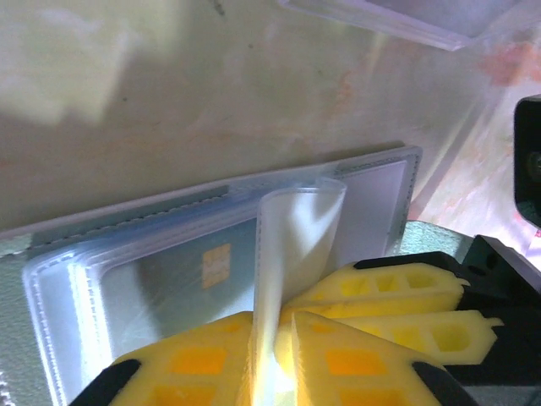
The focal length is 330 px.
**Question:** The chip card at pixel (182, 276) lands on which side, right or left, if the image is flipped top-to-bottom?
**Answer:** left

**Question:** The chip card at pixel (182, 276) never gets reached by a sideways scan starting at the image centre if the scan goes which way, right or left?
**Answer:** right

